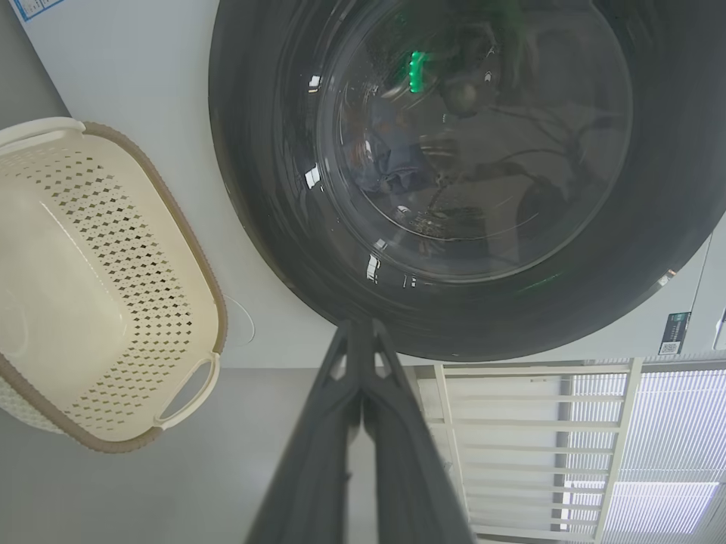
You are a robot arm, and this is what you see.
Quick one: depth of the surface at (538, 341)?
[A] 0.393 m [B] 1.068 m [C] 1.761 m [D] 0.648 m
[A]
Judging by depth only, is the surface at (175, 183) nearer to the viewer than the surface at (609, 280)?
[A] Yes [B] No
[B]
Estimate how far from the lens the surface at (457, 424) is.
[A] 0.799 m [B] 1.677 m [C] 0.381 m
[B]
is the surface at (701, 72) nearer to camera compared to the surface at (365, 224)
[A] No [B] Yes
[B]
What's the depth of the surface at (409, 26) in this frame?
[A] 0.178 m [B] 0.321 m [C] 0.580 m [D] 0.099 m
[B]
